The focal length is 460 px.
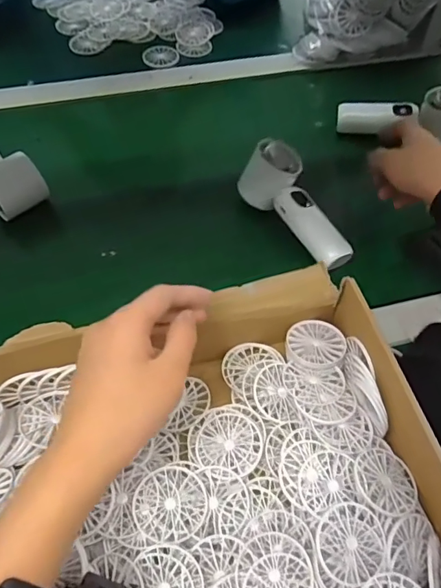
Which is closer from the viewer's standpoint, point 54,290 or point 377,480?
point 377,480

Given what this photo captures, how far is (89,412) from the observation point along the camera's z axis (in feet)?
0.837

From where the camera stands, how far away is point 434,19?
0.668 meters

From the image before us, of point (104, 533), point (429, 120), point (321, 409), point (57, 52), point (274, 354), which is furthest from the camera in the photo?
point (57, 52)

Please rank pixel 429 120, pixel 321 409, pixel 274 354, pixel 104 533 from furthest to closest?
pixel 429 120 > pixel 274 354 > pixel 321 409 > pixel 104 533

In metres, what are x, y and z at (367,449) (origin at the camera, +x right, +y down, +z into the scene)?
(0.113, 0.121, 0.341)

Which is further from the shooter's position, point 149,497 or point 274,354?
point 274,354

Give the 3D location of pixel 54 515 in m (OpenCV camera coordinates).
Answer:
(-0.087, 0.116, 0.233)

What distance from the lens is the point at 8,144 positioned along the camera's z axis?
2.483 ft

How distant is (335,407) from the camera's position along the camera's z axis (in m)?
0.356

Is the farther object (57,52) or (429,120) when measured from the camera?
(57,52)

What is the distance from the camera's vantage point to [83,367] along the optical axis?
275 millimetres

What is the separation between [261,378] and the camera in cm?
38.1

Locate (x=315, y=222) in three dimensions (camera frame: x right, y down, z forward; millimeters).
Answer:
(99, -72, 484)

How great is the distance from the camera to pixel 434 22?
2.201ft

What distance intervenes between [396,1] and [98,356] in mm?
610

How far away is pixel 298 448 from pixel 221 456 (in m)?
0.059

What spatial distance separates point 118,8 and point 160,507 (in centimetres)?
74.0

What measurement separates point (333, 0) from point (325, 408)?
0.586m

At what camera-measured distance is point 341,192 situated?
83.3cm

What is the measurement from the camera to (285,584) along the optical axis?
28.1cm

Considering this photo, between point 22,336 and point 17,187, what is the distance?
223 mm
